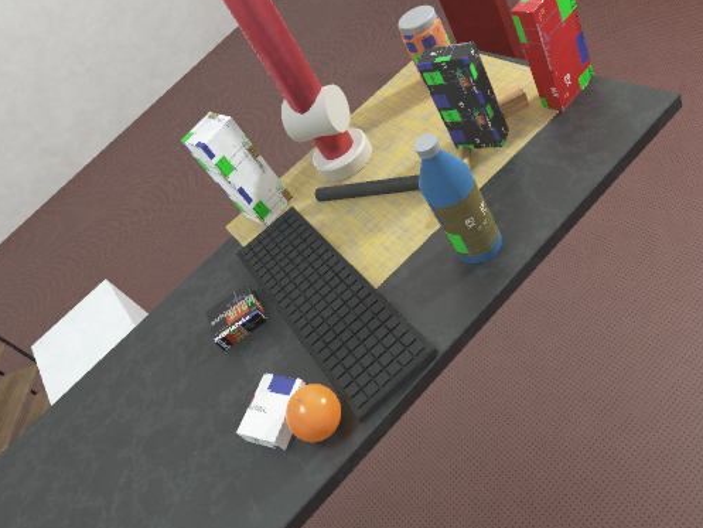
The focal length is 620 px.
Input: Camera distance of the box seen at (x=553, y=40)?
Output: 87.2 centimeters
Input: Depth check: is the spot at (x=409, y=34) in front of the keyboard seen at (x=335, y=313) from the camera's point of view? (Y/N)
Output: N
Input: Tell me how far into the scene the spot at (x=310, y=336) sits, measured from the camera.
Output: 88.7 centimeters
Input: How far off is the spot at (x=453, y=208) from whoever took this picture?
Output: 77.1 centimeters
